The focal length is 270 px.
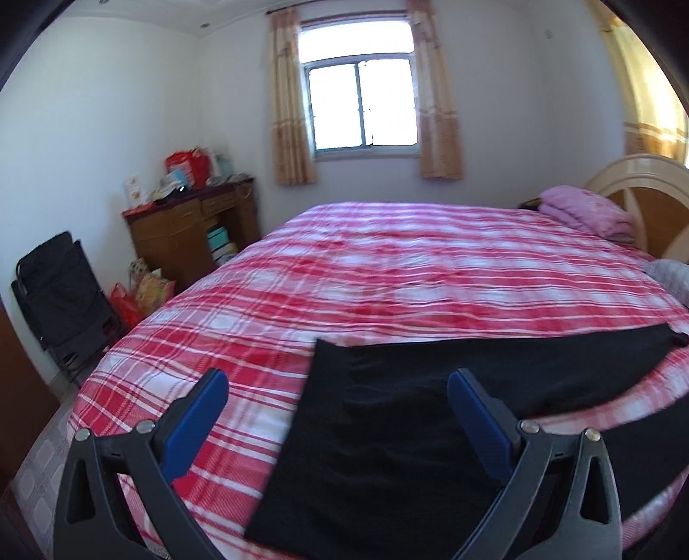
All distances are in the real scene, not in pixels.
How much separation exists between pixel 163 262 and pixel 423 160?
6.704ft

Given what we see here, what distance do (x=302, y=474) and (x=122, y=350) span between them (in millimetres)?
373

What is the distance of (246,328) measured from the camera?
390 mm

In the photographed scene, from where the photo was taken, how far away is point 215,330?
38.0 centimetres

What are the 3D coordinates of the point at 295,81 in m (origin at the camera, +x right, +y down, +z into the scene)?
(-0.347, -1.777, 1.663)

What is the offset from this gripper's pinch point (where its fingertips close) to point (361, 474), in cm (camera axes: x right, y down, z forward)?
(2.2, 12.1, 5.7)

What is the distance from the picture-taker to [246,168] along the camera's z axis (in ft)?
7.139

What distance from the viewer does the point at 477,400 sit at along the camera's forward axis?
84 millimetres

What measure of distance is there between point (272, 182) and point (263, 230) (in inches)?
18.69

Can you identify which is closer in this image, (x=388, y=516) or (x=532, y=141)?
(x=388, y=516)

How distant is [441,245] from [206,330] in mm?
620

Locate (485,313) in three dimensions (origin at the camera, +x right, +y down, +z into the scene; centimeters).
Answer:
(24.9, 3.3, 39.3)

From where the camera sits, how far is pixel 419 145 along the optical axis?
69.27 inches

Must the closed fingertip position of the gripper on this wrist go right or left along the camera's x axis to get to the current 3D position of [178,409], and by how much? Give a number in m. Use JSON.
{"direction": "left", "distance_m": 0.057}

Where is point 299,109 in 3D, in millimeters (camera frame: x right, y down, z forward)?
(-311, -1529, 1783)

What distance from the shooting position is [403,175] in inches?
76.96

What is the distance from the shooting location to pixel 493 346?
12.26 inches

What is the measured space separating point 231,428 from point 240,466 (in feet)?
0.147

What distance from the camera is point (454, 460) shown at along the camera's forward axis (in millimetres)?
185

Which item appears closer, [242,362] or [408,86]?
[242,362]

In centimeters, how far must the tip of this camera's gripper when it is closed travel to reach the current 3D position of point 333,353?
19.8

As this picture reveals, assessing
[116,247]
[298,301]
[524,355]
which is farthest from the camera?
[116,247]

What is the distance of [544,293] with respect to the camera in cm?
42.3

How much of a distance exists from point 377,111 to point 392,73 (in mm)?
407

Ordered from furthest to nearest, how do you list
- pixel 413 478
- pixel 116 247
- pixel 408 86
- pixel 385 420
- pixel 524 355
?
pixel 408 86, pixel 116 247, pixel 524 355, pixel 385 420, pixel 413 478

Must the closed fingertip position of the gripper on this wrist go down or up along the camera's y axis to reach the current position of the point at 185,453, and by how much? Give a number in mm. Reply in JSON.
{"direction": "down", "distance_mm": 21}

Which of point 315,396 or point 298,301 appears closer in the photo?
point 315,396
